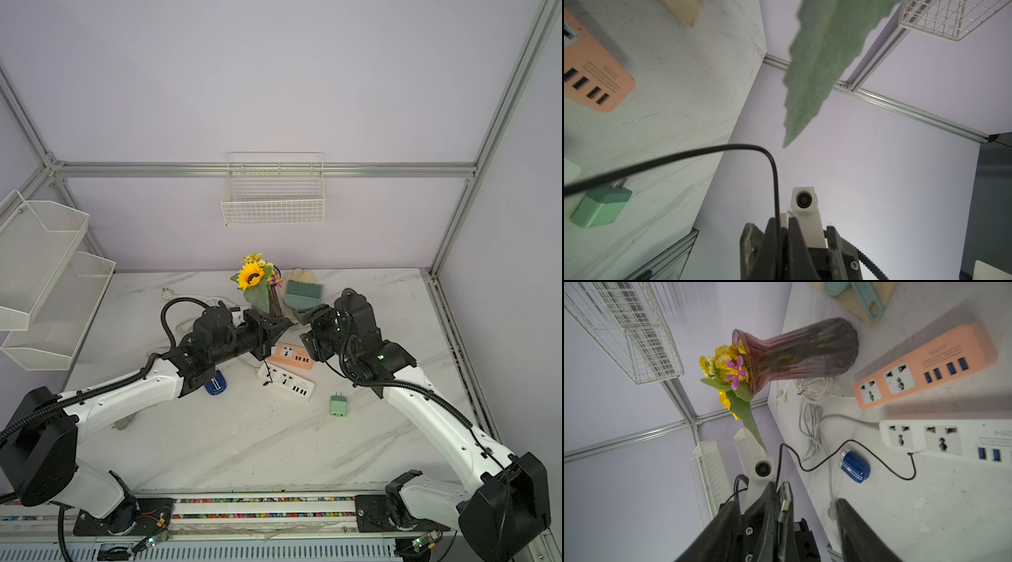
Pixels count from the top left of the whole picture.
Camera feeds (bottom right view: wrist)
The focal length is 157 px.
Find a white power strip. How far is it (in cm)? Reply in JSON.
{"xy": [941, 440], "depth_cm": 20.3}
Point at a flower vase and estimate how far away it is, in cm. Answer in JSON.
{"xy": [801, 352], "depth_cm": 26.8}
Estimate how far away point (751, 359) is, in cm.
21.0
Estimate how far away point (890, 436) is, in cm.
25.9
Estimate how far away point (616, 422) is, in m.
0.584
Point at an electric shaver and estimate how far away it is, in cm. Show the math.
Location: (853, 466)
Opposite edges: (846, 473), (862, 456)
Apparent size = sqrt((862 - 846)^2 + (473 - 456)^2) = 23 px
True size: about 5.3 cm
Distance = focal length * true size / apparent size = 157 * 5.3 / 23 = 36.2 cm
